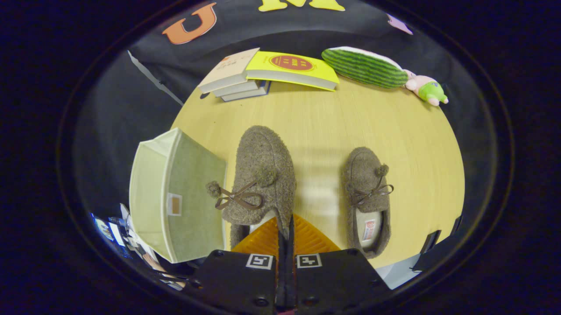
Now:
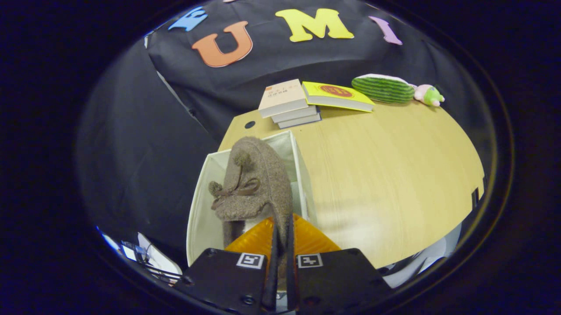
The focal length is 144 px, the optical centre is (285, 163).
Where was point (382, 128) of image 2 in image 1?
[335, 114]
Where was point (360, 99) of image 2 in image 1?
[318, 74]
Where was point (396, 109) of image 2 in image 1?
[373, 93]
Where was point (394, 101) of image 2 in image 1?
[371, 83]
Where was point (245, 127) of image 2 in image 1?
[200, 97]
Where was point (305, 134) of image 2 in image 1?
[243, 110]
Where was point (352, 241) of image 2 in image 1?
hidden
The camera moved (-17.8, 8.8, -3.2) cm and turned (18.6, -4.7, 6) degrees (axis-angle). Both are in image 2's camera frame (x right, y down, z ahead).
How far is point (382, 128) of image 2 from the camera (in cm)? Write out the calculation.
In image 1: (335, 114)
Lens distortion: too large to triangulate
Estimated depth ≈ 39.4 cm
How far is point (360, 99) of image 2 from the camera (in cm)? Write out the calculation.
In image 1: (318, 74)
Lens distortion: too large to triangulate
Estimated depth ≈ 44.1 cm
